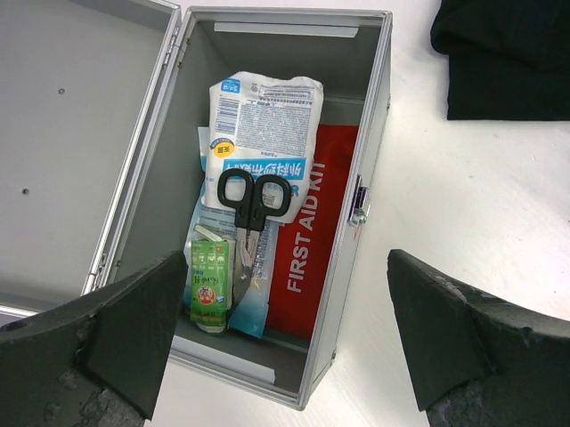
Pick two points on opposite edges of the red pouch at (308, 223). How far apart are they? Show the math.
Real span ~ 18.3 cm
Endpoints: (284, 332), (331, 125)
Span in the image = sqrt((331 - 284)**2 + (332 - 125)**2) = 212 px
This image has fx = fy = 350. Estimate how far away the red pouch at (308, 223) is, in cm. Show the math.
Depth = focal length * real span / span in the image = 350 * 18.3 / 212 = 30.2 cm
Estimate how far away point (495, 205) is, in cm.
29.3
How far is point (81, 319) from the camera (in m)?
0.077
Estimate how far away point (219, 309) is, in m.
0.281
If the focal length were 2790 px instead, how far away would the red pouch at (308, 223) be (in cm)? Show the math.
Depth = focal length * real span / span in the image = 2790 * 18.3 / 212 = 240.8 cm
